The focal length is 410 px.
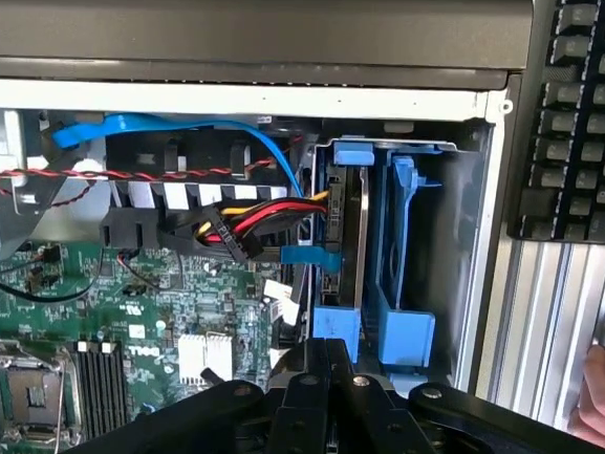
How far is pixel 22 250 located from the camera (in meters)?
0.330

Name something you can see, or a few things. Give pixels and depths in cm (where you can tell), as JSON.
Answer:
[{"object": "keyboard", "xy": [583, 105], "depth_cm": 28.7}, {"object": "blue data cable", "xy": [151, 123]}, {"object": "disk", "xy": [349, 225], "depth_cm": 18.5}]

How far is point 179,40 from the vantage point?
15.2 cm

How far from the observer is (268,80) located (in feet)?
0.509

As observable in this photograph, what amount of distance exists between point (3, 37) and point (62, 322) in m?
0.264

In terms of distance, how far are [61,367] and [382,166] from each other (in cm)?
32.6

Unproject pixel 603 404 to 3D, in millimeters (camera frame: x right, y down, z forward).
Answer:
(242, 143, 330)

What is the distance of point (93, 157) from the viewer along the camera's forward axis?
0.767ft

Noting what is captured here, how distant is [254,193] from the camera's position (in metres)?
0.235

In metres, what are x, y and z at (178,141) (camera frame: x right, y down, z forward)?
(-0.068, -0.047, 0.225)

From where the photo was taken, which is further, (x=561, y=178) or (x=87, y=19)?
(x=561, y=178)

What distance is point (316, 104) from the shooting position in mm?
156

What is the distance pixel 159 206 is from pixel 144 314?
13.9cm

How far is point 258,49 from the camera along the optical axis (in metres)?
0.152

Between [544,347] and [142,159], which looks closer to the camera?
[142,159]

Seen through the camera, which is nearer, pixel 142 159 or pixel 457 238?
pixel 457 238

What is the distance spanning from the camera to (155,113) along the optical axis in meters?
0.163

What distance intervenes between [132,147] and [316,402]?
0.189 meters
